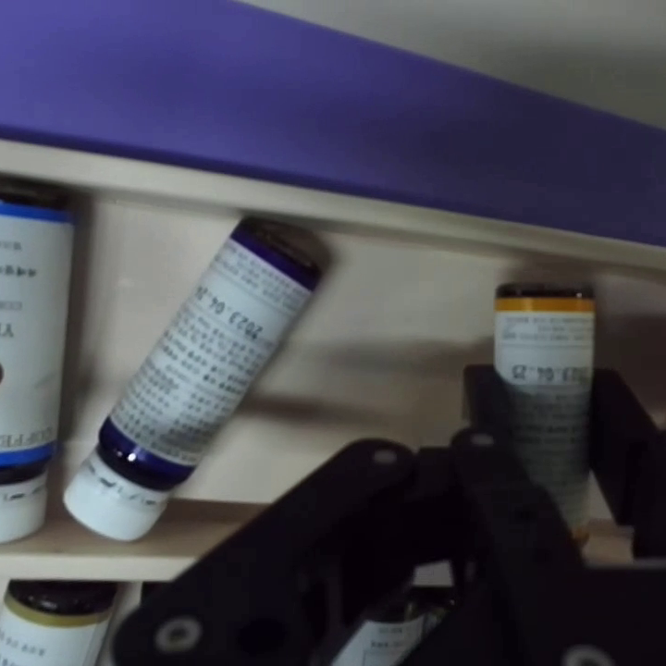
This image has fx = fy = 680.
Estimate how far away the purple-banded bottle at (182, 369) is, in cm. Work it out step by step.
Actual size ≈ 2.3 cm
Edge pixels: (151, 348), (237, 406)
Size in pixels = √((237 - 151)² + (406 - 348)²) = 104 px
Distance from the camera = focal length · actual size / size in pixels = 680 · 2.3 / 104 = 15.0 cm
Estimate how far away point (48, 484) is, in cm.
16.4
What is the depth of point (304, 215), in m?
0.156
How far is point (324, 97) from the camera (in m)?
0.178
